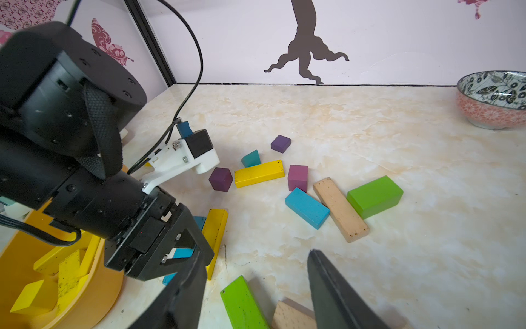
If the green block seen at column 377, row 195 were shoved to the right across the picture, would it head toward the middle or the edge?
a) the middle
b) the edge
b) the edge

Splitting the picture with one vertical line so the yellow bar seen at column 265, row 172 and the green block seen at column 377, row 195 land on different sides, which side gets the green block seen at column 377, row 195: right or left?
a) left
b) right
b) right

